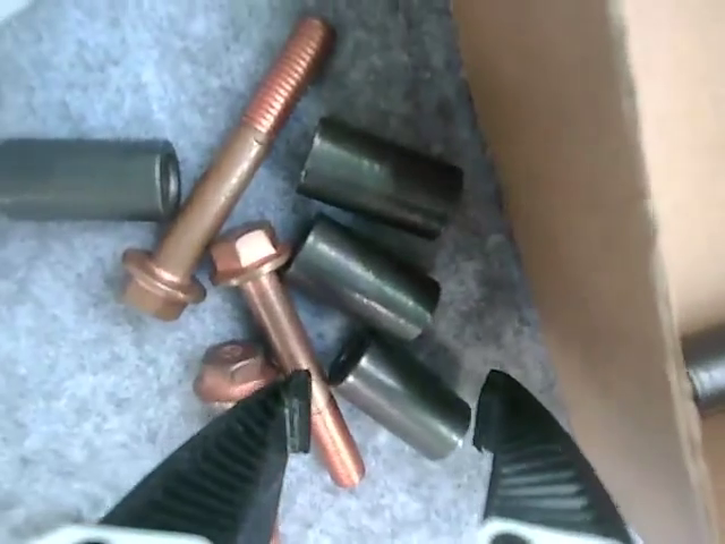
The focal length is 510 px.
From the image, estimate how long the outer sleeve at pixel <380, 175> really is. (in millimeters) Answer: It's about 36mm long.
Before I do anything, I need to know how wide the outer sleeve at pixel <380, 175> is. (in millimeters) Answer: 18mm
So how far is the lone sleeve at pixel <92, 177> from the outer sleeve at pixel <380, 175>, in millimeters? Answer: Around 62mm, point to point.
Give me the range from the camera to the lone sleeve at pixel <92, 177>. (in millimeters) Answer: That's 110mm.
